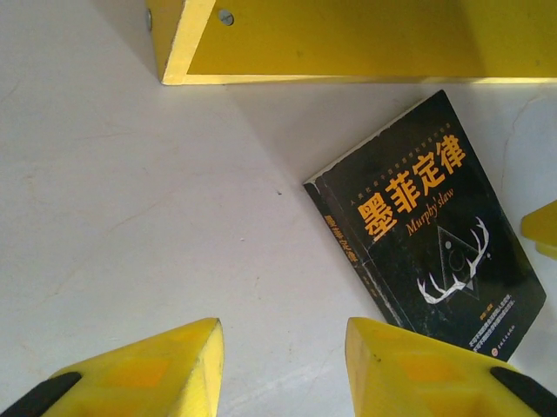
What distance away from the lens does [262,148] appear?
0.219 metres

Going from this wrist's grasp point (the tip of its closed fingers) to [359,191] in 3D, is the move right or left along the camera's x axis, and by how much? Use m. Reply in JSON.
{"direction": "right", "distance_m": 0.053}

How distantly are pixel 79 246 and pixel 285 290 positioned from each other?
0.386 feet

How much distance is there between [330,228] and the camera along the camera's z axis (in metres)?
0.231

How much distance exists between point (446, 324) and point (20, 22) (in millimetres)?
319

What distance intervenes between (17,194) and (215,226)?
97 millimetres

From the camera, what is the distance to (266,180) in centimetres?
21.7

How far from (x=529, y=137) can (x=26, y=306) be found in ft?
1.449

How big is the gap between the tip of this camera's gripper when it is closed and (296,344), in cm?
13.1

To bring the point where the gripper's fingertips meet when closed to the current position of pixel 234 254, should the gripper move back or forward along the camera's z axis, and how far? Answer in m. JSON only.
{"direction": "forward", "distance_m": 0.109}

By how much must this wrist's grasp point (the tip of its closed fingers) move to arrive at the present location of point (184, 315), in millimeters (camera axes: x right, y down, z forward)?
(-53, 24, 94)

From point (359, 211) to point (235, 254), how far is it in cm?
8.6

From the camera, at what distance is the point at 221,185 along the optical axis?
20.4cm

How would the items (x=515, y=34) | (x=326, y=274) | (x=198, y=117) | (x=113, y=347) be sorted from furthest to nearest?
(x=515, y=34), (x=326, y=274), (x=198, y=117), (x=113, y=347)

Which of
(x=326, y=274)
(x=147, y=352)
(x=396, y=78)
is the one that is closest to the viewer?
(x=147, y=352)

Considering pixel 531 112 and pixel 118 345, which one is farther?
pixel 531 112

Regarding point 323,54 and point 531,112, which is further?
point 531,112

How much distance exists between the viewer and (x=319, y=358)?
8.65 inches

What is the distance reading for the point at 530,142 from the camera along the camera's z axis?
0.352 meters

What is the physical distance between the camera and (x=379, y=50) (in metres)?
0.260

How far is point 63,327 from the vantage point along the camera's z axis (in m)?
0.162

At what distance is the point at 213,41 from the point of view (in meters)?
0.200

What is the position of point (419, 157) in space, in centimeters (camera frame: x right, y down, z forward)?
(10.5, -3.8, 25.5)

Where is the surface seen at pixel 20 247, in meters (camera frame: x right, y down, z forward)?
(-0.121, 0.018, 0.159)

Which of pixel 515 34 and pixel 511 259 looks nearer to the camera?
pixel 511 259

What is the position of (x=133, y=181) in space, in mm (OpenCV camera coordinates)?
(-78, -14, 183)

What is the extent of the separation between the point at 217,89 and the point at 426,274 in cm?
19.2
